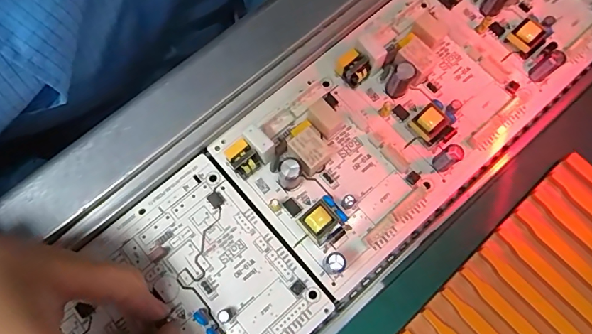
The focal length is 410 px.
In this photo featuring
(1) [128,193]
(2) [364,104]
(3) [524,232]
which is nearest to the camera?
(3) [524,232]

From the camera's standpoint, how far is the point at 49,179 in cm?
21.6

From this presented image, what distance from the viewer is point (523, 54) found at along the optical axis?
0.816ft

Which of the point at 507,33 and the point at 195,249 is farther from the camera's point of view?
the point at 507,33

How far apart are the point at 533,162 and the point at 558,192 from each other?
0.02 meters

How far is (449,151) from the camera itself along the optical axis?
21.3 centimetres

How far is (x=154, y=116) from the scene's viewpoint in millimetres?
228

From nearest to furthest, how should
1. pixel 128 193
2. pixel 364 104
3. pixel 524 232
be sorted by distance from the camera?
pixel 524 232 → pixel 128 193 → pixel 364 104

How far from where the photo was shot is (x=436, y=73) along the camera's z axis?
24.9 centimetres

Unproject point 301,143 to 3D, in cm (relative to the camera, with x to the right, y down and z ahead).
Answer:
(0.3, -1.3, 21.9)

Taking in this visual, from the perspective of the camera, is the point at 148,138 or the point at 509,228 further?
the point at 148,138

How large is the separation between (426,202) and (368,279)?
53mm

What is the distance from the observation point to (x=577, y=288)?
19.2 cm

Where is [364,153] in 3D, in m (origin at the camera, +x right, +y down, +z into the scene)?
(0.039, -0.008, 0.234)

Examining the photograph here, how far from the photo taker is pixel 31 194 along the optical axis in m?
0.21

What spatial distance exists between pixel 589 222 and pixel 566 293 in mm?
37

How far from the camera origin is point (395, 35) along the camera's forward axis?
254 millimetres

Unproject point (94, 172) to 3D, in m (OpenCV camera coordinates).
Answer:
(-0.108, 0.003, 0.219)

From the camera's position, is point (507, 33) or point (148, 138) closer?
point (148, 138)

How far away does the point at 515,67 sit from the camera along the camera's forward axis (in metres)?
0.25

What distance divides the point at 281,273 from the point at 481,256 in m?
0.10

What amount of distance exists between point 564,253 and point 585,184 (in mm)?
37

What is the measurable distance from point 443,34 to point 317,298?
177 millimetres
